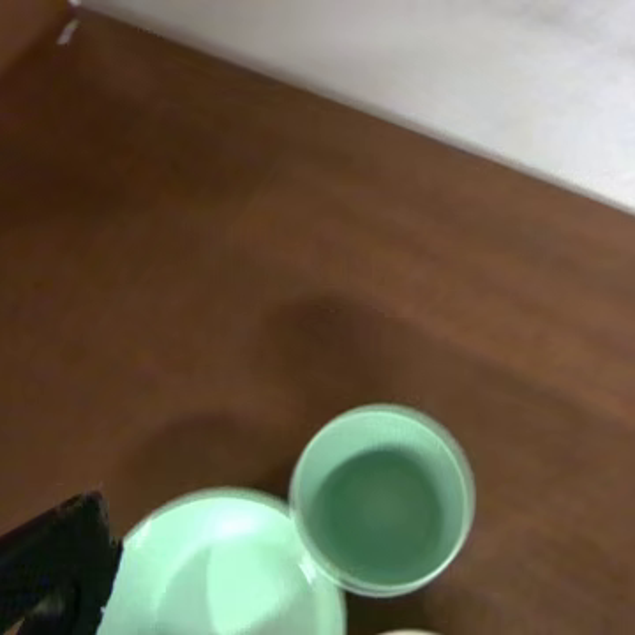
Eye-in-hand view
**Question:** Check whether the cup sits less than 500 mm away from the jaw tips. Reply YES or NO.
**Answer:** YES

